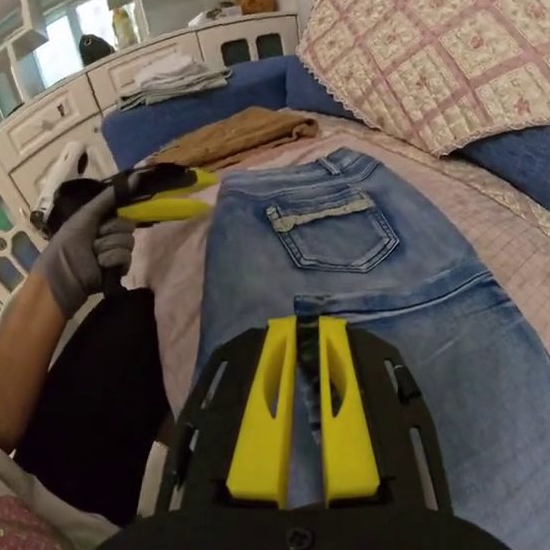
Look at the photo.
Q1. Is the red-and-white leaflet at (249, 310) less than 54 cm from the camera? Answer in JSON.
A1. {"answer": null}

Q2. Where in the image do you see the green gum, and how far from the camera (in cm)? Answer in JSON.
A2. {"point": null, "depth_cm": null}

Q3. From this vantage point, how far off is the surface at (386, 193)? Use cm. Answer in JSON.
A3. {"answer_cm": 35.8}

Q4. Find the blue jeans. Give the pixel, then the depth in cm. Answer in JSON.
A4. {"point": [398, 307], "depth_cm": 23.1}

